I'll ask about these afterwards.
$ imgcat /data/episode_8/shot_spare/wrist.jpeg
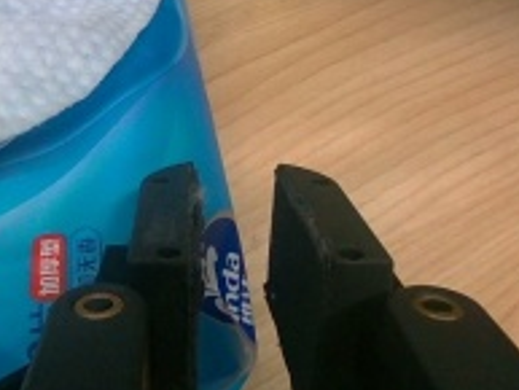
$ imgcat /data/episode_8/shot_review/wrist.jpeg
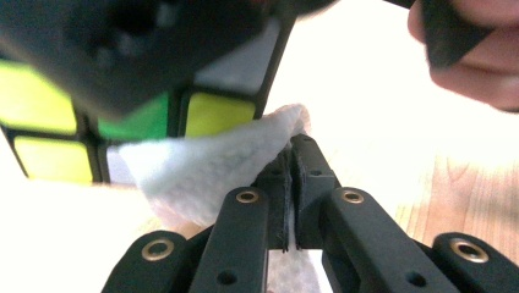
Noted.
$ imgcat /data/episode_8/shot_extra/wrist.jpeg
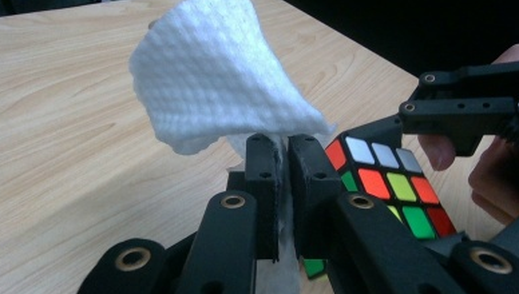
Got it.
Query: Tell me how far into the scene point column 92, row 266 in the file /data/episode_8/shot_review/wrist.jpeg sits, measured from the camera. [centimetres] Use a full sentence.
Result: Judging by eye, point column 92, row 266 in the file /data/episode_8/shot_review/wrist.jpeg is 12 centimeters from the camera.
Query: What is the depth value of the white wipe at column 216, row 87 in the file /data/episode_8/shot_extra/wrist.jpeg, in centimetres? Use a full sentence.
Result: The photo places the white wipe at column 216, row 87 in the file /data/episode_8/shot_extra/wrist.jpeg at a depth of 10 centimeters.
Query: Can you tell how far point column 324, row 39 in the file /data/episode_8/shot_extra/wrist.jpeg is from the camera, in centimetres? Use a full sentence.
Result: The range from the camera to point column 324, row 39 in the file /data/episode_8/shot_extra/wrist.jpeg is 44 centimeters.
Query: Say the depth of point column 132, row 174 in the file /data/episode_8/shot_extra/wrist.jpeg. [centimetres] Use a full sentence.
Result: The distance from the camera to point column 132, row 174 in the file /data/episode_8/shot_extra/wrist.jpeg is 21 centimeters.
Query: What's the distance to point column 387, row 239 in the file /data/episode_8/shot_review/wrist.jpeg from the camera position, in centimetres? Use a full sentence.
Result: The estimated depth of point column 387, row 239 in the file /data/episode_8/shot_review/wrist.jpeg from the camera is 7 centimeters.
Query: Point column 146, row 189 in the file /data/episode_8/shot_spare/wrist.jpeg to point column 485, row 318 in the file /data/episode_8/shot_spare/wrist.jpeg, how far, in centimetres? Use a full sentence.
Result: The actual distance between point column 146, row 189 in the file /data/episode_8/shot_spare/wrist.jpeg and point column 485, row 318 in the file /data/episode_8/shot_spare/wrist.jpeg is close to 5 centimeters.
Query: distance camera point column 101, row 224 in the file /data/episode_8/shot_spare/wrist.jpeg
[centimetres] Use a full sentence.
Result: In camera coordinates, point column 101, row 224 in the file /data/episode_8/shot_spare/wrist.jpeg has a depth of 11 centimeters.
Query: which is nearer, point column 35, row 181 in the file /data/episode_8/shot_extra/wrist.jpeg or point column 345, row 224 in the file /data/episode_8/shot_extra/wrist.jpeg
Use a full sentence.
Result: Between point column 35, row 181 in the file /data/episode_8/shot_extra/wrist.jpeg and point column 345, row 224 in the file /data/episode_8/shot_extra/wrist.jpeg, the one that comes first in depth is point column 345, row 224 in the file /data/episode_8/shot_extra/wrist.jpeg.
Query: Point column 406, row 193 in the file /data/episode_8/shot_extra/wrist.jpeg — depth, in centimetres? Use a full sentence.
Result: In camera coordinates, point column 406, row 193 in the file /data/episode_8/shot_extra/wrist.jpeg has a depth of 14 centimeters.
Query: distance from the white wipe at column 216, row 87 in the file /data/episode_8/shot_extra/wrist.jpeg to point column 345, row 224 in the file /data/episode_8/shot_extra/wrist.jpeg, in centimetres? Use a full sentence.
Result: The distance from the white wipe at column 216, row 87 in the file /data/episode_8/shot_extra/wrist.jpeg to point column 345, row 224 in the file /data/episode_8/shot_extra/wrist.jpeg is 6 centimeters.
